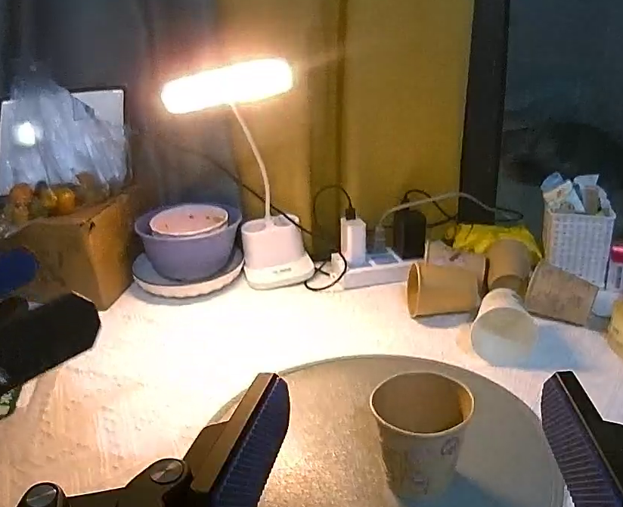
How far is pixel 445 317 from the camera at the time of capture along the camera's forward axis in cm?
56.4

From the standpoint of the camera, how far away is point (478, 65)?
2.197 feet

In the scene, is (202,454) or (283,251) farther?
(283,251)

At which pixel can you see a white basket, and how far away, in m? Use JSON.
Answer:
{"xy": [578, 236], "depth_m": 0.570}

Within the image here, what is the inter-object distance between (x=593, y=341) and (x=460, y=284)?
18.0 centimetres

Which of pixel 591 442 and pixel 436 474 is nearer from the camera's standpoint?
pixel 591 442

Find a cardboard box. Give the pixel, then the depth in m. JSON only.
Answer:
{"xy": [72, 244], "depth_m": 0.569}

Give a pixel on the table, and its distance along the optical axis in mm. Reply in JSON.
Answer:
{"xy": [134, 365], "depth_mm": 498}

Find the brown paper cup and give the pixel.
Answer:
(421, 433)

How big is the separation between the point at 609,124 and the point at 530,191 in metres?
0.217

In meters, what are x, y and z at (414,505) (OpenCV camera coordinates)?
(0.069, 0.189, 0.307)

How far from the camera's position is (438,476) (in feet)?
0.972

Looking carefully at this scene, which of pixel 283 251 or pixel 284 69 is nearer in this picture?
pixel 284 69

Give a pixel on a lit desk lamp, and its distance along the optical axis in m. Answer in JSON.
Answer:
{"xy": [228, 85], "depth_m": 0.515}

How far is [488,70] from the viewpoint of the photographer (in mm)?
670

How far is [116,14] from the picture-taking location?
2.184 feet

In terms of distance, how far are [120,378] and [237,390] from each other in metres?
0.140

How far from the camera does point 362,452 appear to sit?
36.3 centimetres

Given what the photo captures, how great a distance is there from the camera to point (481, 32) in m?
0.661

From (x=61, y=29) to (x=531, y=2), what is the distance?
2.727 ft

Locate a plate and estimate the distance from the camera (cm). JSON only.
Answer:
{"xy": [187, 287], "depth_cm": 62.9}

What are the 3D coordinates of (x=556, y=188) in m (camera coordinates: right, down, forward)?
(0.345, -0.096, 0.597)

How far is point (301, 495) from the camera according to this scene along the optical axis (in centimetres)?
32.8
